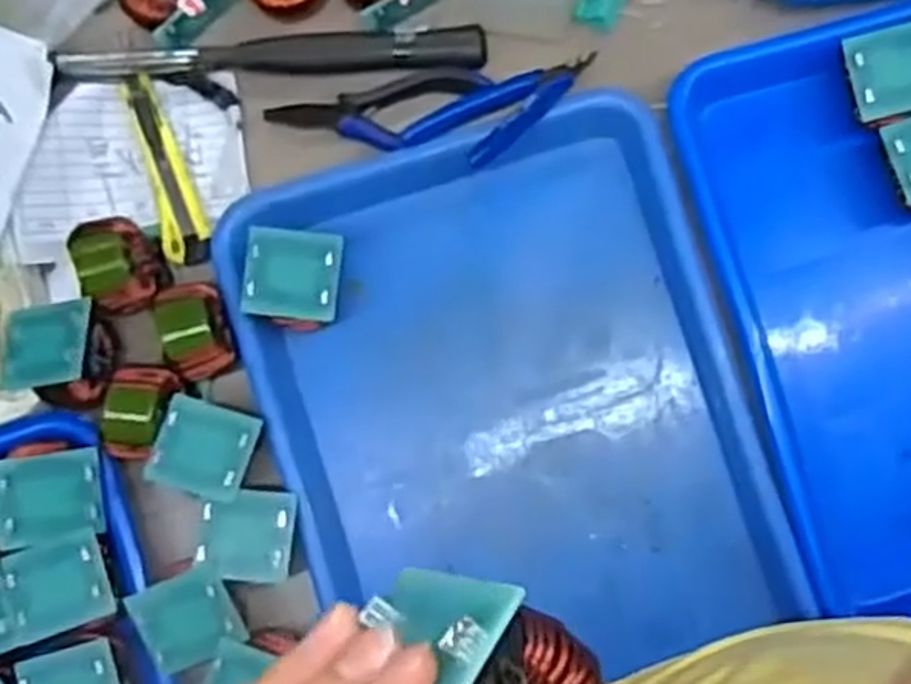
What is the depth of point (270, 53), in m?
0.548
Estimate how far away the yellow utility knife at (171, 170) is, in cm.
54.7
